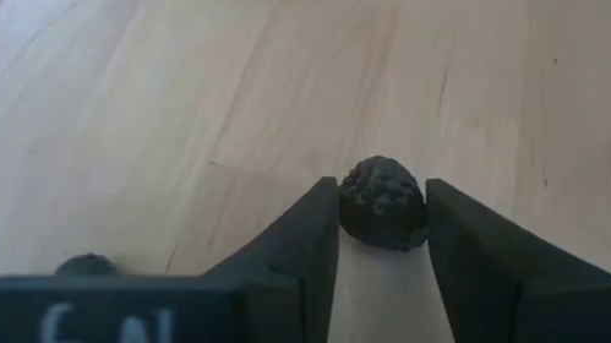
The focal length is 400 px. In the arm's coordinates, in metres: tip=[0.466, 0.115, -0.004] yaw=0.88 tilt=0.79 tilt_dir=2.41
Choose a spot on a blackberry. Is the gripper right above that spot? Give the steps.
Blackberry: pixel (382, 202)
Where the gripper would land: (380, 209)
Error right in the image ≈ -0.002 m
Error up in the image ≈ -0.003 m
Image right, in the arm's axes = (cos(yaw), sin(yaw)) = (cos(0.88), sin(0.88)) = (0.637, 0.771)
Image up, in the arm's axes = (-sin(yaw), cos(yaw)) = (-0.771, 0.637)
Move = error right × image right + error up × image up = -0.002 × (0.637, 0.771) + (-0.003) × (-0.771, 0.637) = (0.001, -0.003) m
New position = tip + move = (0.466, 0.115) + (0.001, -0.003) = (0.467, 0.112) m
Distance to move = √(0.001² + (-0.003)²) = 0.003 m
Lined up (within 0.02 m)? 0.003 < 0.02, so yes
